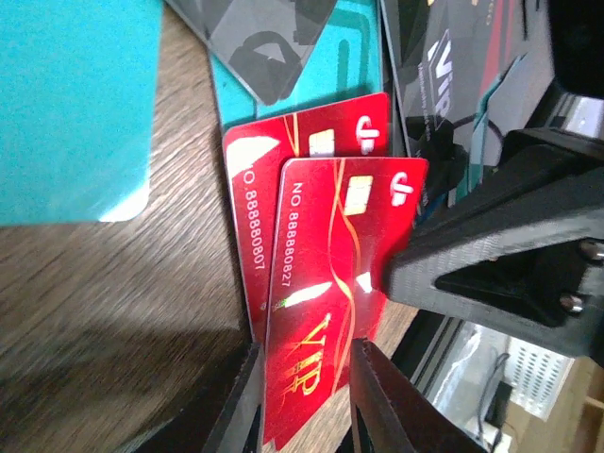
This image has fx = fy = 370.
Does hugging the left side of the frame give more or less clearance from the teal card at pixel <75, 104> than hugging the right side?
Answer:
Less.
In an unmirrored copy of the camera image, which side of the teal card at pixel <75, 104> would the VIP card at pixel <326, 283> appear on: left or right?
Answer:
Right.
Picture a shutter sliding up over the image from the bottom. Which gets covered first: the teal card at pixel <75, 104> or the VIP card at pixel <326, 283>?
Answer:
The VIP card.
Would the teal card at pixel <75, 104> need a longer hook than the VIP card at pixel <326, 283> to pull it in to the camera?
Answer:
No.
